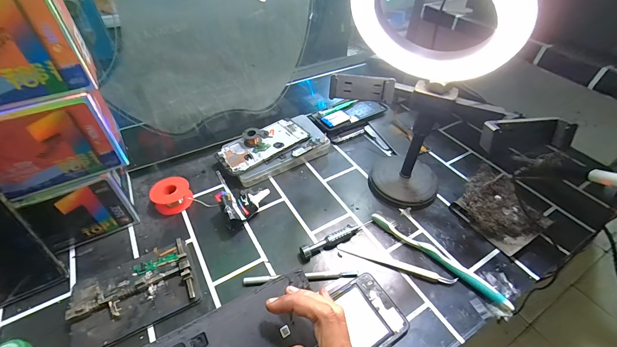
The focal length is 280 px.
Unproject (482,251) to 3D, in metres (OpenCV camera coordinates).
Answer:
(0.234, 0.105, 0.382)

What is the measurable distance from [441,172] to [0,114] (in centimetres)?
55.5

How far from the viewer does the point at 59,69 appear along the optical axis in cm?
26.2

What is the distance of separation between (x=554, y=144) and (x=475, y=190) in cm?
11.7

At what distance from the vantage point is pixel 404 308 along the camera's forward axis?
328 millimetres

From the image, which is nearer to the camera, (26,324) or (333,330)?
(333,330)

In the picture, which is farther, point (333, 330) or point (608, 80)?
point (608, 80)

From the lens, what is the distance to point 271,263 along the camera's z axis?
0.36 m

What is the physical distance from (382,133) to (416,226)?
0.681 ft

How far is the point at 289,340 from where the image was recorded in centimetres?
25.3

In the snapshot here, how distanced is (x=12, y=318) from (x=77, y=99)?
10.09 inches

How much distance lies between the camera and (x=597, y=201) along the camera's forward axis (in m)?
0.45

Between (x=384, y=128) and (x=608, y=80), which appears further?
(x=384, y=128)

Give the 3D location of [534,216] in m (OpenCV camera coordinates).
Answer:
(0.329, 0.063, 0.413)

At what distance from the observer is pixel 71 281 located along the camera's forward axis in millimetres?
343

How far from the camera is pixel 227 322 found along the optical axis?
0.23 metres

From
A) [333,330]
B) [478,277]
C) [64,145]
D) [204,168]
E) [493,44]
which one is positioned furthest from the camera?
[204,168]

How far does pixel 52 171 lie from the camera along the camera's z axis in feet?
1.01

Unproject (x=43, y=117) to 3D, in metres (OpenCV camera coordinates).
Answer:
(-0.259, -0.055, 0.277)

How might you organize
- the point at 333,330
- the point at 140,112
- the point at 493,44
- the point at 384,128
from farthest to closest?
the point at 384,128 > the point at 140,112 > the point at 493,44 > the point at 333,330

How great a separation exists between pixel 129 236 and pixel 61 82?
8.30 inches

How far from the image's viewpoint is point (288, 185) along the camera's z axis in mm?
457

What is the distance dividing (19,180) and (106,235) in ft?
0.39
